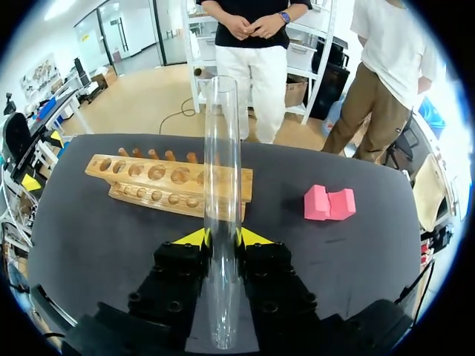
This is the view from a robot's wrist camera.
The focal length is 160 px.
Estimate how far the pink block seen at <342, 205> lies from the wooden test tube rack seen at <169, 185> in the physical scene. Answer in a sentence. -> The real-world distance between the wooden test tube rack seen at <169, 185> and the pink block seen at <342, 205> is approximately 9.5in.
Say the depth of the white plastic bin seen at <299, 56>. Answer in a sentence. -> From the viewpoint of this photo, the white plastic bin seen at <299, 56> is 35.7in away.
